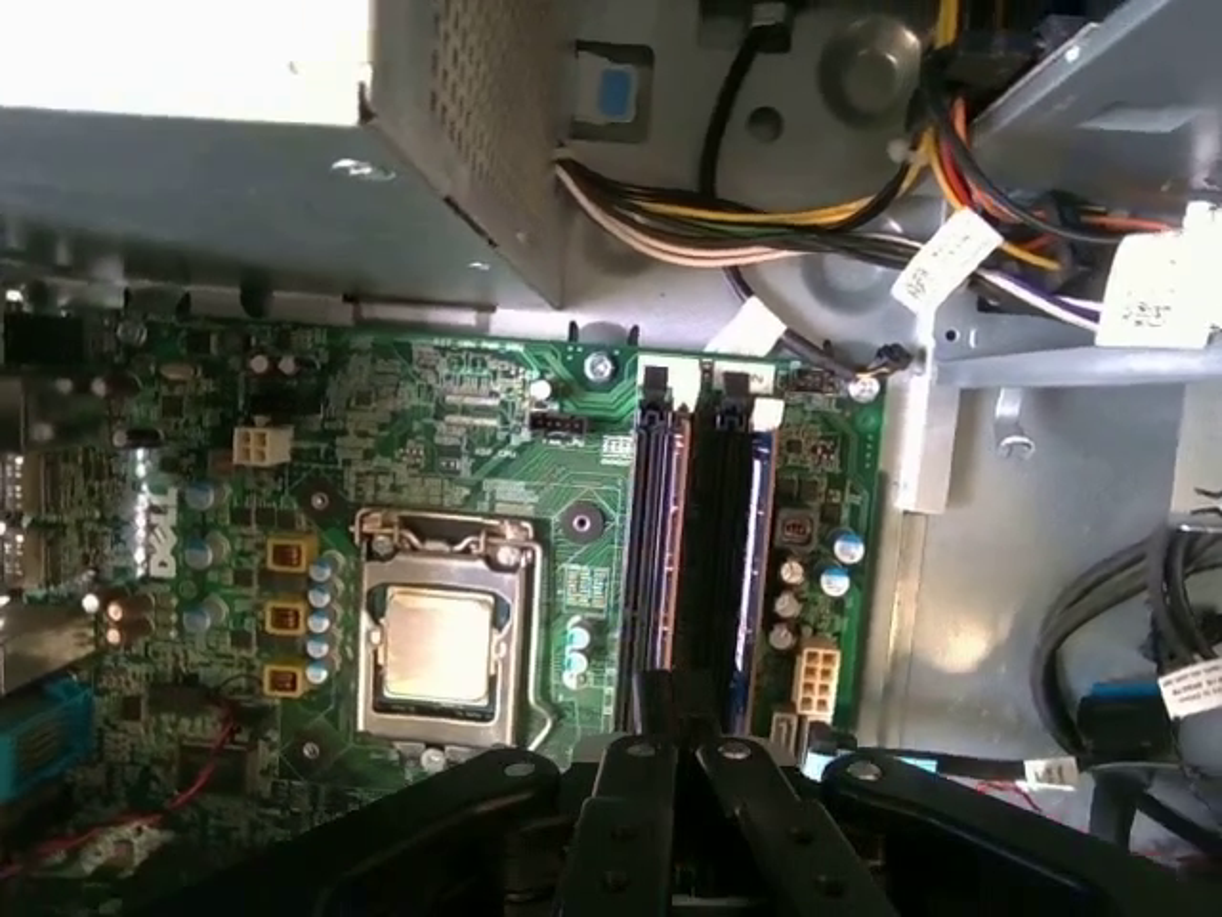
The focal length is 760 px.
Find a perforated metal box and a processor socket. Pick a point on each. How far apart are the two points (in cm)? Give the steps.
Perforated metal box: at (319, 144), depth ~ 7.1 cm
Processor socket: at (451, 619), depth ~ 21.1 cm
Gap across the image ~ 7.5 cm
Depth gap = 21.1 - 7.1 = 14.0 cm
Straight-line distance = sqrt(gap across the image**2 + depth gap**2) = sqrt(7.5**2 + 14.0**2) = 15.9 cm
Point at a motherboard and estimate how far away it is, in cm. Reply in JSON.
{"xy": [333, 562], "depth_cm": 21.3}
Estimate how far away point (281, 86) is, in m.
0.07
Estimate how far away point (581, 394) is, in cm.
20.9
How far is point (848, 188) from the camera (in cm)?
21.0
